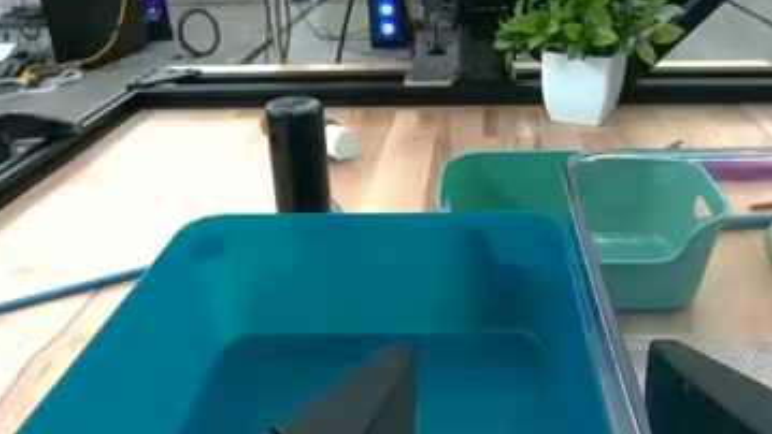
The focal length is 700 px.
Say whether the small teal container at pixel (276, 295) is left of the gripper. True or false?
True
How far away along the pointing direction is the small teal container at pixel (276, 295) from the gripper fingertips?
Roughly 233 millimetres
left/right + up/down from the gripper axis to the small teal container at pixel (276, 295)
Left: 112 millimetres, then down: 92 millimetres
